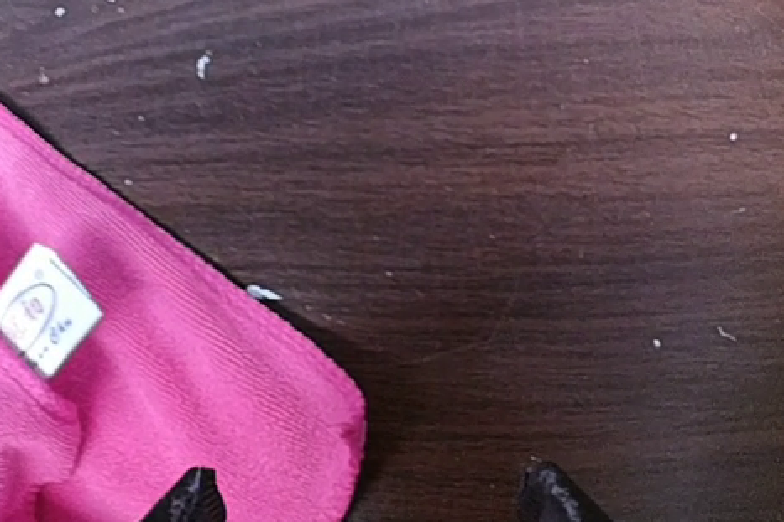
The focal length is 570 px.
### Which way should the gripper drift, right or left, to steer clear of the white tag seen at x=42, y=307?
right

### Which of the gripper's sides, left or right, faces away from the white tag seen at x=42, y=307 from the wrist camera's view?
right

